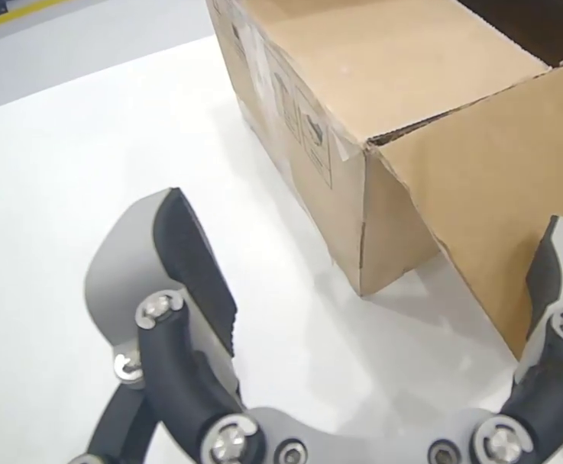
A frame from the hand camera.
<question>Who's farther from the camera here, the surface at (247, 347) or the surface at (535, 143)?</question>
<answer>the surface at (247, 347)</answer>
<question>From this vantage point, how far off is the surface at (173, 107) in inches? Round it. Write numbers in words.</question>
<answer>sixteen inches</answer>
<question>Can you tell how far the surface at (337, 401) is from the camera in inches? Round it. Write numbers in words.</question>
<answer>nine inches</answer>
